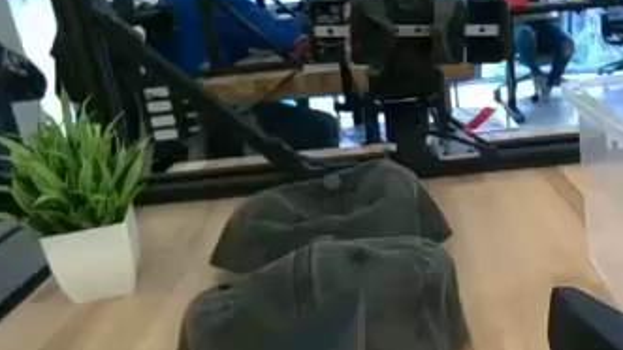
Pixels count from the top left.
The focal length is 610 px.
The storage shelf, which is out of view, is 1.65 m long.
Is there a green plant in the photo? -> Yes, there is a green plant on the left side.
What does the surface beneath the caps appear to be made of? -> The surface appears to be made of light-coloured wood.
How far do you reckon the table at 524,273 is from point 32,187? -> About 398 millimeters.
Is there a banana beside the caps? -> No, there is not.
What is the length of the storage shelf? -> 1.65 m
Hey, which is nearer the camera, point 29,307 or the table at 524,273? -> The table at 524,273.
